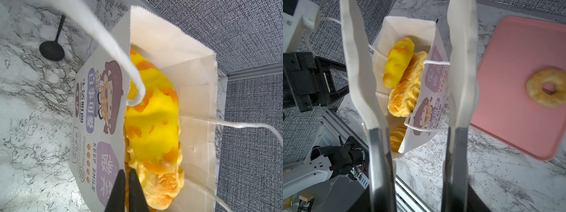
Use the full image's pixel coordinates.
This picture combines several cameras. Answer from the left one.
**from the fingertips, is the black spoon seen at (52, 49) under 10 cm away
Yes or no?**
no

